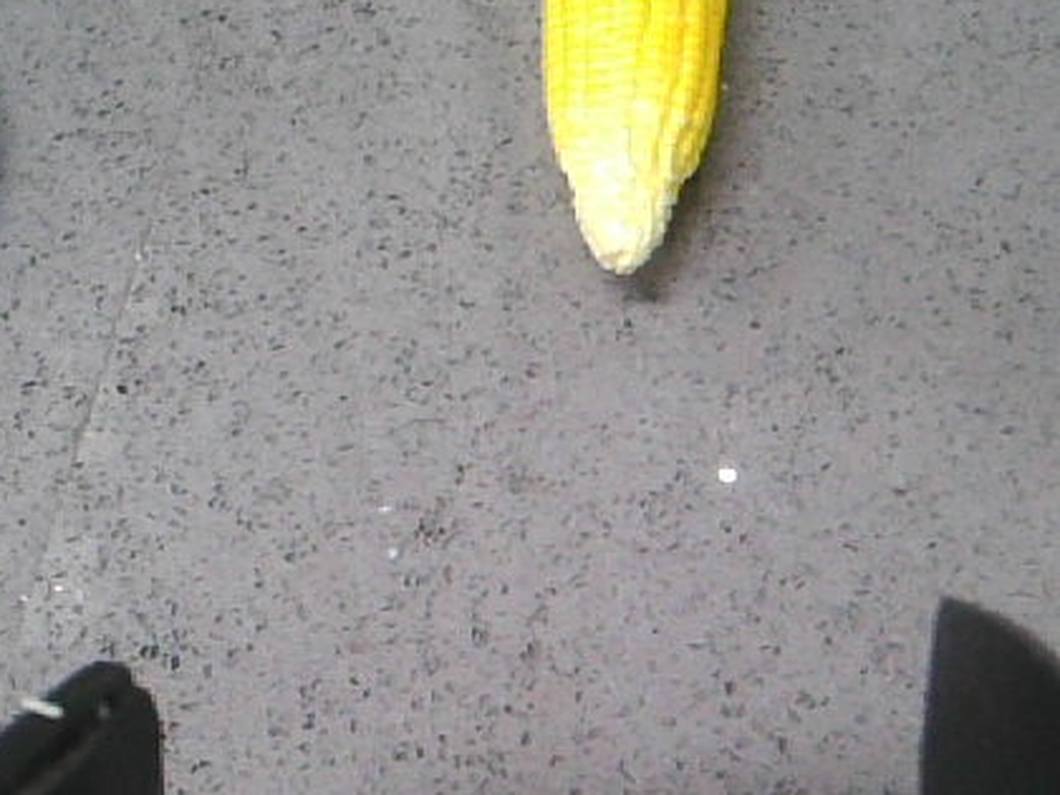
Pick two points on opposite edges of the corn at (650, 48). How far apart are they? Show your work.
Real size ≈ 4.3 cm
Edge pixels: (543, 45), (720, 50)
Size in pixels = √((720 - 543)² + (50 - 45)²) = 177 px
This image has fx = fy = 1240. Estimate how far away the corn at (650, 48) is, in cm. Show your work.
Depth = focal length · real size / size in pixels = 1240 · 4.3 / 177 = 30.1 cm
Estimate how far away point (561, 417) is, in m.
0.287
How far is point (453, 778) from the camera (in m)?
0.247
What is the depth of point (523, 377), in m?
0.293
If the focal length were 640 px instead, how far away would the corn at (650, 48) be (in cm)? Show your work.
Depth = focal length · real size / size in pixels = 640 · 4.3 / 177 = 15.5 cm
